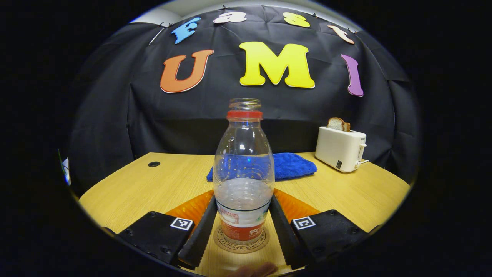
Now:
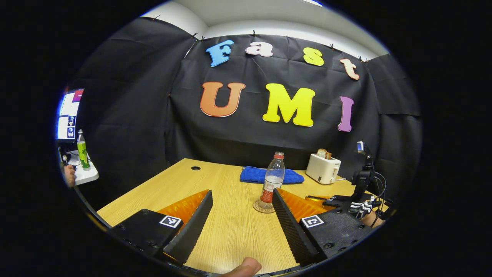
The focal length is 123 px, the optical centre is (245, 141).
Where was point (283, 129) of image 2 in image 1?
[272, 94]
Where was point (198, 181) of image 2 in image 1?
[146, 182]
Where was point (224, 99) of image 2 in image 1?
[188, 69]
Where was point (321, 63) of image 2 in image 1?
[307, 25]
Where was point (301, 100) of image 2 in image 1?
[291, 56]
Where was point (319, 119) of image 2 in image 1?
[321, 79]
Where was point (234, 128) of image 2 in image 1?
[201, 102]
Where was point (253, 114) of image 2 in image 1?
[225, 79]
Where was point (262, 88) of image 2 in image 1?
[235, 49]
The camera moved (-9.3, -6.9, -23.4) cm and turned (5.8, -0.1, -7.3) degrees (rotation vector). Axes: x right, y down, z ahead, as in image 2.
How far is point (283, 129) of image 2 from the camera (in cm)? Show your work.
In image 1: (272, 94)
Lens distortion: too large to triangulate
Depth by eye ≈ 69.8 cm
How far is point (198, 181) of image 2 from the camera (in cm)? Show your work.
In image 1: (146, 182)
Lens distortion: too large to triangulate
Depth by eye ≈ 46.0 cm
